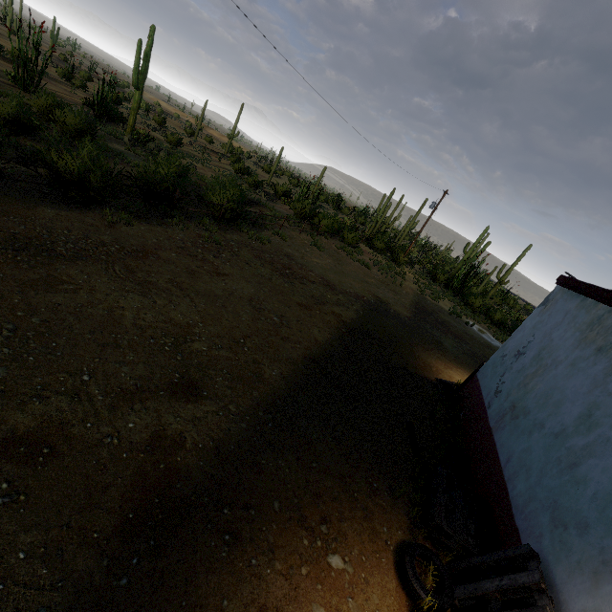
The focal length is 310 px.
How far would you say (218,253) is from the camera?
10.5 metres

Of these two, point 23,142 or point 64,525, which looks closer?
point 64,525

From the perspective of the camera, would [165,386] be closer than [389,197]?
Yes

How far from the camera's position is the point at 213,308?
6.95 meters

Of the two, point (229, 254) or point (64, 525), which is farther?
point (229, 254)

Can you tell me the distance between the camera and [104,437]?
3549 mm

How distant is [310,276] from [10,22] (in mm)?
101265

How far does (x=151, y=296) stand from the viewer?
20.6 feet

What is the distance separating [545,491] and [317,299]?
7.58m

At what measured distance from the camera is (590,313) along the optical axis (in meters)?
5.90

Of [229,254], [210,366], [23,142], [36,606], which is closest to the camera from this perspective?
[36,606]

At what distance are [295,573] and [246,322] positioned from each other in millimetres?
4757

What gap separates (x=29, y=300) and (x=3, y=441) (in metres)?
2.58

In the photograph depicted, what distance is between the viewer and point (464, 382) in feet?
31.6

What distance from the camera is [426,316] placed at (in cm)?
1755

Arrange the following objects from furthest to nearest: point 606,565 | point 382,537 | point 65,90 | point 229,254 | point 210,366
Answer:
point 65,90 > point 229,254 > point 210,366 > point 382,537 > point 606,565

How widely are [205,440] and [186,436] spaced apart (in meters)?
0.24

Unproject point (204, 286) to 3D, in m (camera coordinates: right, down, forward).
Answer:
(-2.57, -0.49, 7.71)

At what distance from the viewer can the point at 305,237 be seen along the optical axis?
20.4 meters

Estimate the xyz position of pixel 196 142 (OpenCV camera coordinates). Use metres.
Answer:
(-19.61, -29.20, 54.81)

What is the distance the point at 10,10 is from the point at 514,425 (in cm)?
10935

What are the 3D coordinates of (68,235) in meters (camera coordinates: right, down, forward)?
(-5.50, -1.63, 7.08)

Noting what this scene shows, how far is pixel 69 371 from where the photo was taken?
4.05 metres
